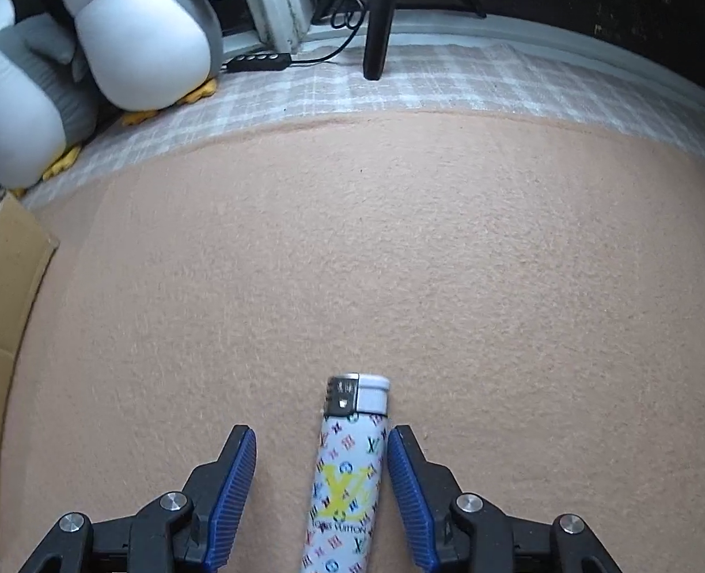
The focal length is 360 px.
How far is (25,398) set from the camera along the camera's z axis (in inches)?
5.63

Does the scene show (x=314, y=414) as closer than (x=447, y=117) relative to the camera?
Yes

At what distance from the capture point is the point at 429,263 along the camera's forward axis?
158mm

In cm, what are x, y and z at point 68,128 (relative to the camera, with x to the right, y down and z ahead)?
(-28.6, -18.4, 25.7)

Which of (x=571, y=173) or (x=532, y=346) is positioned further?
(x=571, y=173)

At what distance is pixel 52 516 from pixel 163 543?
0.485ft

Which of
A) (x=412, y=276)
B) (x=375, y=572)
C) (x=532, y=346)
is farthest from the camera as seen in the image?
(x=412, y=276)

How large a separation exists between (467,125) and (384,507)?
22.0 centimetres

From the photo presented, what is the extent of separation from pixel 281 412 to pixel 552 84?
0.339m

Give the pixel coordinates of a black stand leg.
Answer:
[379, 12]

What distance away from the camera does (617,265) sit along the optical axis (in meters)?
0.149

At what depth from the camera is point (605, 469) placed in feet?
0.339

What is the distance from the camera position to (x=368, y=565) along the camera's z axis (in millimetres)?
97

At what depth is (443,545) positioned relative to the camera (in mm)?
60

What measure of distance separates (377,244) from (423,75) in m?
0.188

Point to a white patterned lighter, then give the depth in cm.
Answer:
(345, 496), 9.9 cm

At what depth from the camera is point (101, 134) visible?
297mm

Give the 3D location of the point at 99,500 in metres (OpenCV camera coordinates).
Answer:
(-0.119, 0.096, 0.113)

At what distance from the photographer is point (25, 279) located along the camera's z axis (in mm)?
172

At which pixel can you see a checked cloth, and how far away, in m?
(434, 81), 0.248 m
